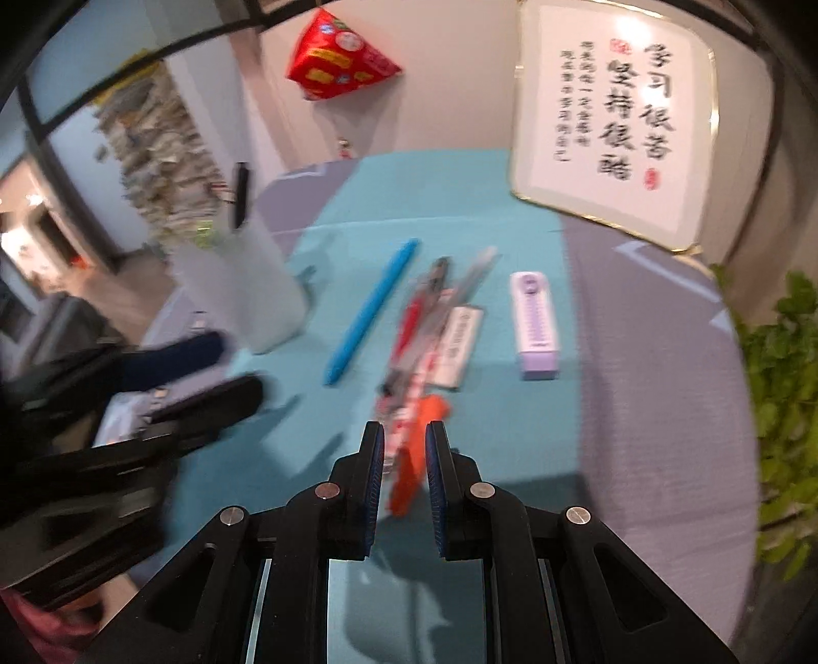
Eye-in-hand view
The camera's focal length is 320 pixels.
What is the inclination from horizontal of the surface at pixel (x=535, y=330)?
2°
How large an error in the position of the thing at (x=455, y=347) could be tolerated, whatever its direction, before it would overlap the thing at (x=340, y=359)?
5 cm
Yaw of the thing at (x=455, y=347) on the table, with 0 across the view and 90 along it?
68°
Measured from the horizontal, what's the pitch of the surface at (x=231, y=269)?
88°
